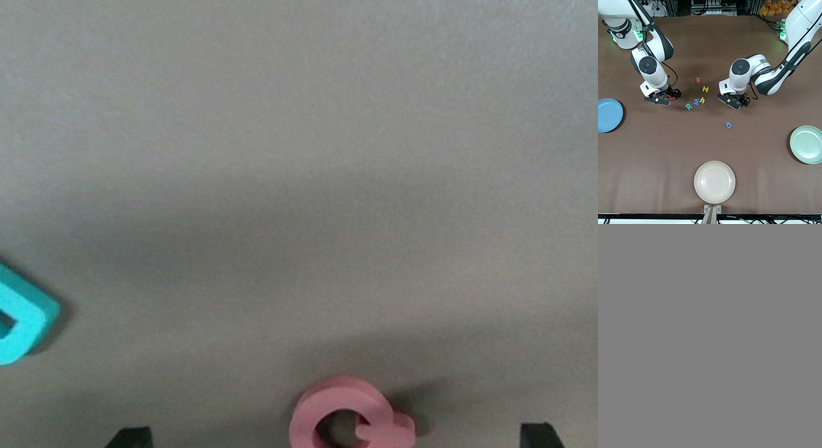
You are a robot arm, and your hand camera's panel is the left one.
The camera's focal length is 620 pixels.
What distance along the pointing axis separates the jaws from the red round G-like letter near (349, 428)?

35 millimeters

